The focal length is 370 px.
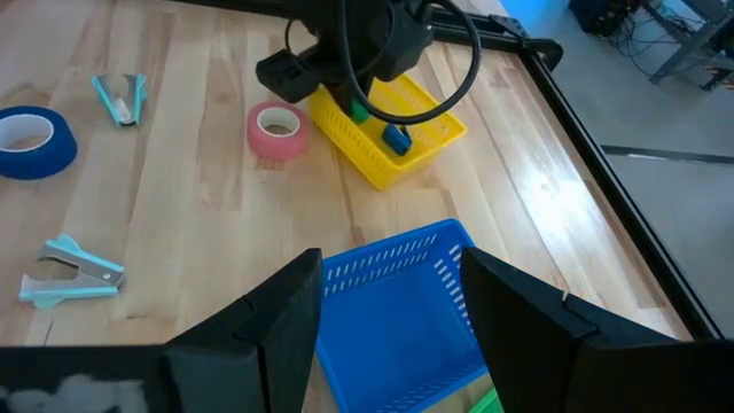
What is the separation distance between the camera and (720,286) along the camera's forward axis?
5.772 feet

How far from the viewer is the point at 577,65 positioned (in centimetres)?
267.6

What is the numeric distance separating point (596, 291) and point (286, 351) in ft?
1.34

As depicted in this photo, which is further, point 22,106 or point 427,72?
point 427,72

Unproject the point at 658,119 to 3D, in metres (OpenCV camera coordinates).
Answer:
(2.019, -0.582, 2.536)

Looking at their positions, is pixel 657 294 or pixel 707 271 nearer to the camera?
pixel 657 294

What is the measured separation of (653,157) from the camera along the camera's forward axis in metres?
2.27

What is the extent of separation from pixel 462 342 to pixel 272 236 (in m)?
0.19

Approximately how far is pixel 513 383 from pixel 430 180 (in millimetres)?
340

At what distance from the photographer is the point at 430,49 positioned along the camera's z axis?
575 mm

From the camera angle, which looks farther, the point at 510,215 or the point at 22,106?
the point at 510,215

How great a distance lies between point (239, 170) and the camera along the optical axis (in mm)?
359

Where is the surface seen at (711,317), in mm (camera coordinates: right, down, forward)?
(357, 116, 380)

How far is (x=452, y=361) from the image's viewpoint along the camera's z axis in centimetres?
29.9

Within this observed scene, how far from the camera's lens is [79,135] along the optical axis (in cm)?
33.6

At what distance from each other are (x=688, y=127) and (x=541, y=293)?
3.40m

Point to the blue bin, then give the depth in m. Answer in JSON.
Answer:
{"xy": [396, 310], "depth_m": 0.315}

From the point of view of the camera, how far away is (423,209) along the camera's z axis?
0.39 metres
